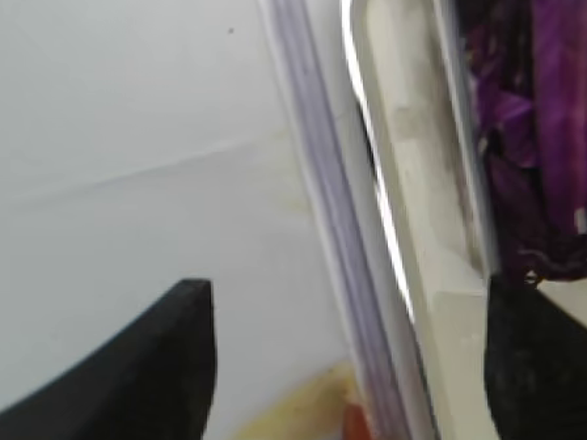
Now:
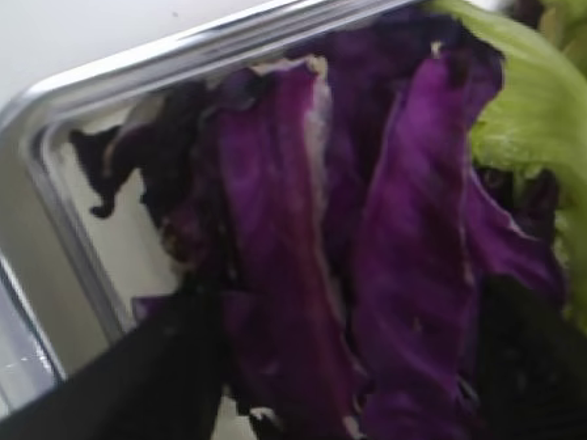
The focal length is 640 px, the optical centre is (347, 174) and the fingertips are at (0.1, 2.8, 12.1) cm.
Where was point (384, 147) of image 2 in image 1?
out of view
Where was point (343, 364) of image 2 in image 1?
out of view
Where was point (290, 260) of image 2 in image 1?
[567, 69]
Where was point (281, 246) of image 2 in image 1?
[562, 58]
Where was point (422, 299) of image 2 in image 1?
out of view
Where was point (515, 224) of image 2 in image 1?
out of view
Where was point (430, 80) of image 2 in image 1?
out of view
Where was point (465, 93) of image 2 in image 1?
out of view
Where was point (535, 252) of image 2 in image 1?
out of view
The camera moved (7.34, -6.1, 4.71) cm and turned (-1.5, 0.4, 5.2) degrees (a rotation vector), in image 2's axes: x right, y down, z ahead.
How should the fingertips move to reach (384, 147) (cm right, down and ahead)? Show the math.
Match in image 1: out of view, so can't triangulate
Estimated depth: about 14.1 cm
Right of the camera = (x - centre x) * depth / focal length = (384 - 347) * 14.1 / 640 = 0.8 cm
Down from the camera = (y - centre y) * depth / focal length = (147 - 174) * 14.1 / 640 = -0.6 cm
Offset = (right, down, depth) - fingertips = (0.8, -0.6, 14.1) - (0.1, 2.8, 12.1) = (0.7, -3.4, 2.0) cm
If I closed now, would that point be between the fingertips? no
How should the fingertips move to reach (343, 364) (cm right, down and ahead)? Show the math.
Match in image 1: out of view, so can't triangulate
Estimated depth: about 15.2 cm
Right of the camera = (x - centre x) * depth / focal length = (343 - 347) * 15.2 / 640 = -0.1 cm
Down from the camera = (y - centre y) * depth / focal length = (364 - 174) * 15.2 / 640 = 4.5 cm
Offset = (right, down, depth) - fingertips = (-0.1, 4.5, 15.2) - (0.1, 2.8, 12.1) = (-0.2, 1.7, 3.1) cm
If I closed now, would that point be between the fingertips? no
